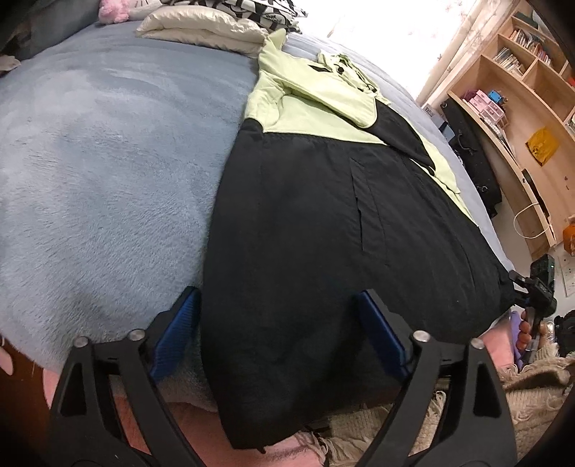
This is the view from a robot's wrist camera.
I'd like the distance from the camera to the spot at [197, 392].
a: 8.6 centimetres b: 3.7 centimetres c: 5.7 centimetres
a
Work out how far the large jacket seen at [323, 223] is from the camera's viewpoint.
a: 31.7 centimetres b: 16.3 centimetres
b
Estimate the camera's range to the grey-blue bed seen at [107, 161].
a: 11.8 centimetres b: 20.2 centimetres
a
